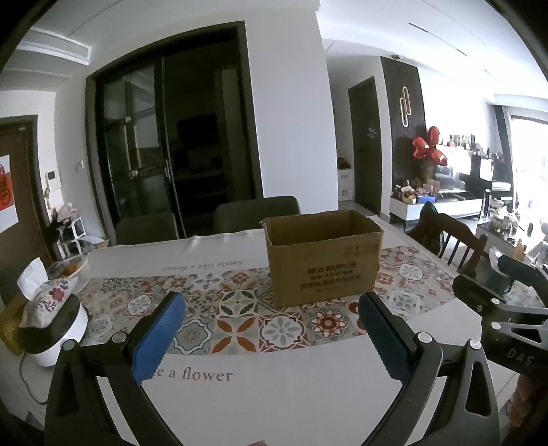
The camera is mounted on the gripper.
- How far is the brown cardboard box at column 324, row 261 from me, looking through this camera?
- ~384 millimetres
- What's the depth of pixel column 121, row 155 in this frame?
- ~1441 millimetres
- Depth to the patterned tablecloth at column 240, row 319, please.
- ~406 millimetres
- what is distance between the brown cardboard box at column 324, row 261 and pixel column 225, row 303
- ~241 millimetres
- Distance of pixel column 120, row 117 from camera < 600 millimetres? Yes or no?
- no
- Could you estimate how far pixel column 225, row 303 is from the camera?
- ~457 millimetres
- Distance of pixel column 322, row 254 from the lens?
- ~378 millimetres
